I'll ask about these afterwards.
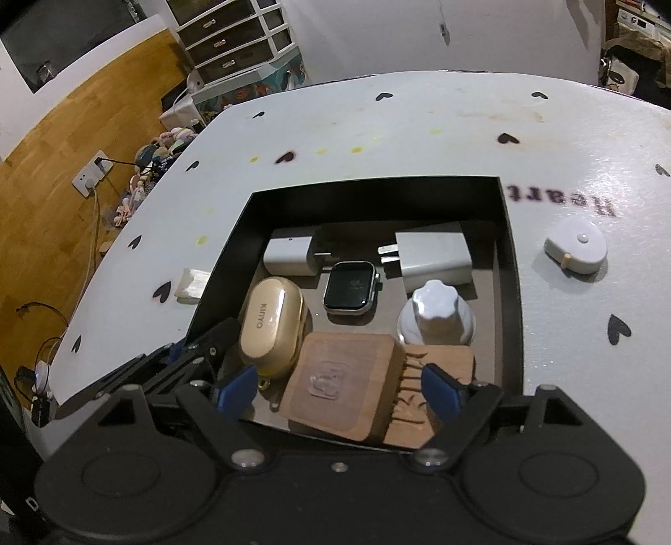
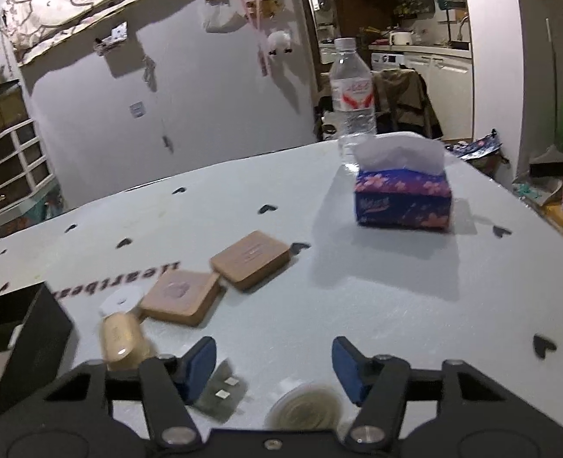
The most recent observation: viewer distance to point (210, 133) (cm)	121.6
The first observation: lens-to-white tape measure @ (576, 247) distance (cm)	19.7
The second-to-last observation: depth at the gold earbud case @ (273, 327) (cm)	21.0
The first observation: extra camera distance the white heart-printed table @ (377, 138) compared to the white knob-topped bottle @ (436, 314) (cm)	18.8
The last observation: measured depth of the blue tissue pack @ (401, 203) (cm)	36.1
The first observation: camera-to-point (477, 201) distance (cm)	20.8
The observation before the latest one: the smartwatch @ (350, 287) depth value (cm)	24.1
